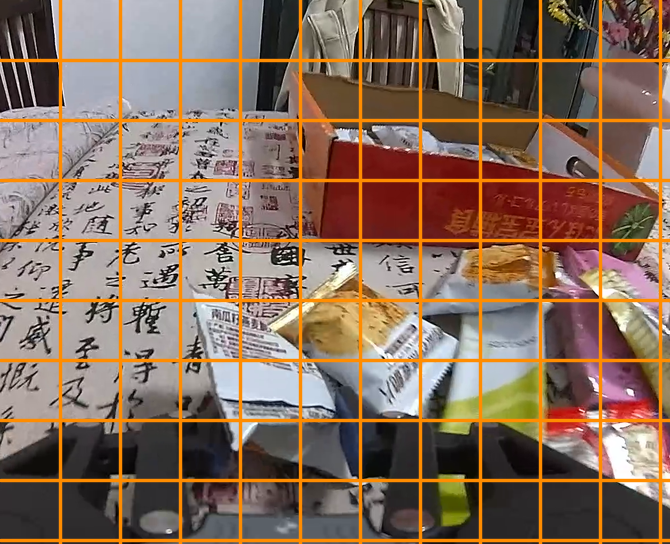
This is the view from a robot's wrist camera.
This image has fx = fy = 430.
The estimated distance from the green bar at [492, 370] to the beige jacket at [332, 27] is 1061 mm.
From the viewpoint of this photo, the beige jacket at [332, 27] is 993 mm away.
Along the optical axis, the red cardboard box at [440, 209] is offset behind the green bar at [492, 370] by 100 mm.
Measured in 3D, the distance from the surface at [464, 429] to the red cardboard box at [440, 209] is 163 mm.
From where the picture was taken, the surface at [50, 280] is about 209 mm away.
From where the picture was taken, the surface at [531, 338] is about 187 mm away.
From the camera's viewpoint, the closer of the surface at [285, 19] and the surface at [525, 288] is the surface at [525, 288].
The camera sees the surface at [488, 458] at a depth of 78 mm.
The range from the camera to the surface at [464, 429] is 153 mm.
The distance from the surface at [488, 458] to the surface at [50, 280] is 237 mm.
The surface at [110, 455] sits 81 mm from the camera.
